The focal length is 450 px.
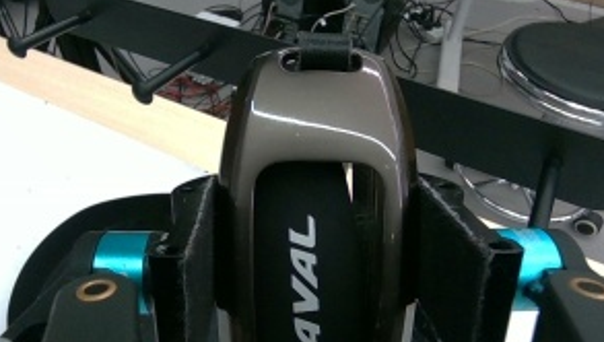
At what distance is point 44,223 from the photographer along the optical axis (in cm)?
33.6

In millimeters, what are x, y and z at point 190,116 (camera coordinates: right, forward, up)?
(-117, 466, 57)

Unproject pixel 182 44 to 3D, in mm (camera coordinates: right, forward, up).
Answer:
(-50, 185, 52)

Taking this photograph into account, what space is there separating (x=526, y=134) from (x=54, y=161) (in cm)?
37.7

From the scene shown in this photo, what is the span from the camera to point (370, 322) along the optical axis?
3.17 inches

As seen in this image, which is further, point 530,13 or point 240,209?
point 530,13

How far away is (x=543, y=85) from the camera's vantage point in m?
0.880

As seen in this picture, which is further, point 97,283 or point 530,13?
point 530,13

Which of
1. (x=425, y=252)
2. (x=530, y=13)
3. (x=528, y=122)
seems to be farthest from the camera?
(x=530, y=13)

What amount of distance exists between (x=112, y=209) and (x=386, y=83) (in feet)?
0.957

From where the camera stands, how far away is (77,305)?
0.058 meters

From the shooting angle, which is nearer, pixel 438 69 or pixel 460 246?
pixel 460 246

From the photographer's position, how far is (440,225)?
7.9 cm

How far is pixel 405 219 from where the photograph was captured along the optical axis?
81 mm

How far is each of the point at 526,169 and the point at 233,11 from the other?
6.459ft

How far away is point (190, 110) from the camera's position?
1.554ft

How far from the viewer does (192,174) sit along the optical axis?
384 millimetres

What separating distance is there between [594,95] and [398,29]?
48.29 inches

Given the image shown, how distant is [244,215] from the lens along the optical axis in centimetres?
7.6

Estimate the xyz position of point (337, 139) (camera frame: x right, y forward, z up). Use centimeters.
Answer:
(0.5, 7.2, 0.5)

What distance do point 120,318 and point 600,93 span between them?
0.977m

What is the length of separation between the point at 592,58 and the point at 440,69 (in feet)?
2.502

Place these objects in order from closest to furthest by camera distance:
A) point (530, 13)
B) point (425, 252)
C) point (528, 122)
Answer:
point (425, 252)
point (528, 122)
point (530, 13)
